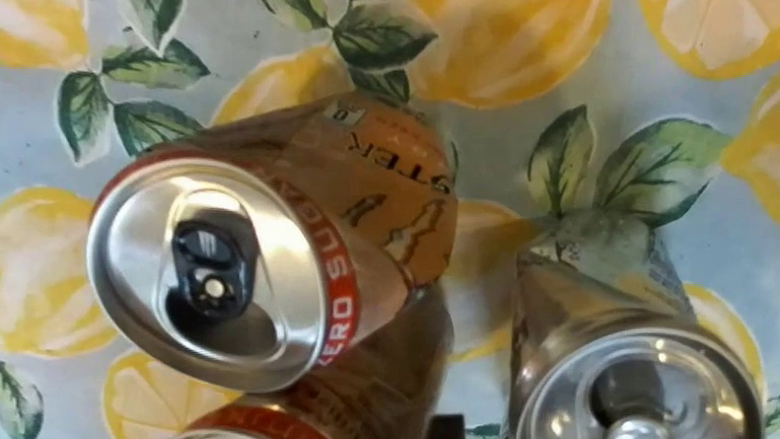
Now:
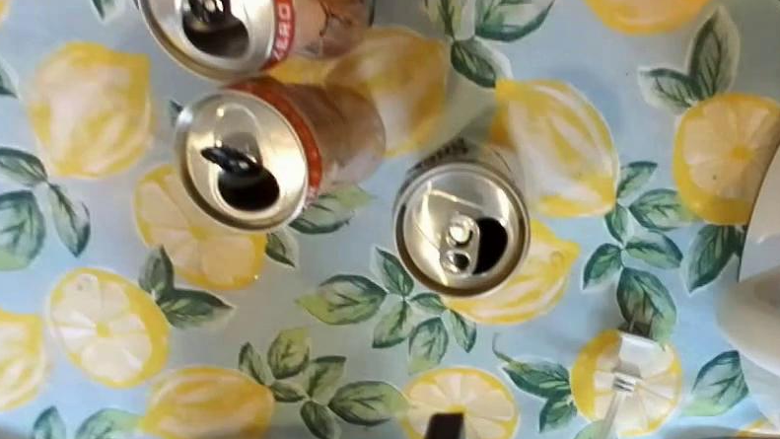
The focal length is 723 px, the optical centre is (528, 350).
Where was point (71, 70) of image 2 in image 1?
[29, 221]
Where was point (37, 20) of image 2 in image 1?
out of view
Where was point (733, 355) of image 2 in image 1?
out of view
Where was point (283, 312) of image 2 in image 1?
out of view
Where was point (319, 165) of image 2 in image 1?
out of view
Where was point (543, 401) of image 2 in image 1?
out of view
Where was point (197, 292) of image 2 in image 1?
out of view
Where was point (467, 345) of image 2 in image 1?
out of view
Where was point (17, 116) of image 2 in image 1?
out of view
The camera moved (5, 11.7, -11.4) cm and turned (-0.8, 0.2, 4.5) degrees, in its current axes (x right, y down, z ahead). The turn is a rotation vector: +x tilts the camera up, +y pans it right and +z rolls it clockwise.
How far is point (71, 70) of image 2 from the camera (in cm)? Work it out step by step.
Same point in image 1: (29, 221)
Lens distortion: small
With the camera's turn undone = (29, 221) rotated by (0.8, -0.2, -4.5) degrees = (15, 250)
Disparity in y = 250 - 70 = 180 px
Pixels from centre = 250 - 350 = -100 px
Depth = (focal length × move down - pixels from centre × move ahead) / disparity = (723 × 11.7 - (-100) × (-11.4)) / 180 = (8459.1 - 1140) / 180 = 7319.1 / 180 = 40.7 cm
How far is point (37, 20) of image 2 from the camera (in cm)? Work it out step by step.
Same point in image 1: out of view, so can't triangulate
Depth by eye ≈ 40.0 cm
